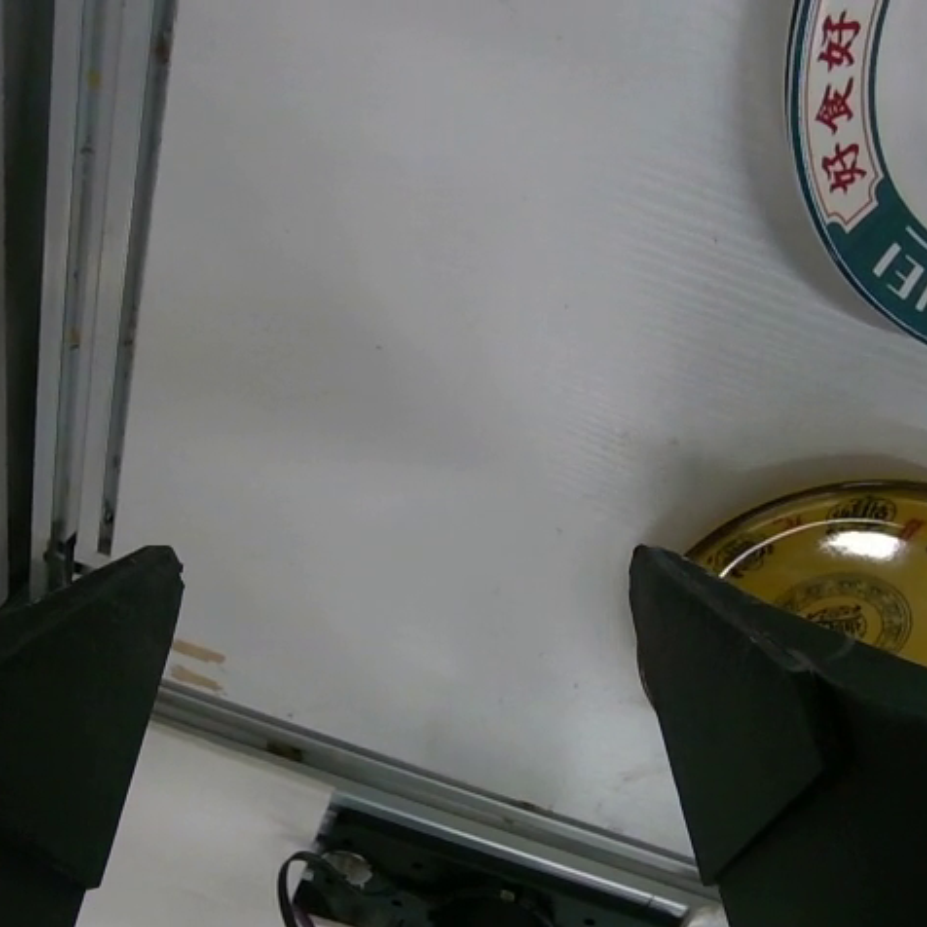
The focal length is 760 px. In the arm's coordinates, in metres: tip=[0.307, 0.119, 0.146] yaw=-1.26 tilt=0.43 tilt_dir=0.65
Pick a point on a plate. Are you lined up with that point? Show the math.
Plate: pixel (914, 96)
Where the gripper would land: (468, 349)
Offset right in the picture ≈ 0.122 m
Offset up in the picture ≈ 0.078 m
Picture right, in the arm's axes = (cos(yaw), sin(yaw)) = (cos(-1.26), sin(-1.26)) = (0.306, -0.952)
Picture up, in the arm's axes = (-sin(yaw), cos(yaw)) = (0.952, 0.306)
Move = offset right * picture right + offset up * picture up = 0.122 * (0.306, -0.952) + 0.078 * (0.952, 0.306) = (0.112, -0.092) m
New position = tip + move = (0.307, 0.119) + (0.112, -0.092) = (0.419, 0.027) m
Distance to move = sqrt(0.112^2 + (-0.092)^2) = 0.145 m
Lined up (within 0.02 m)? 0.145 >= 0.02, so no
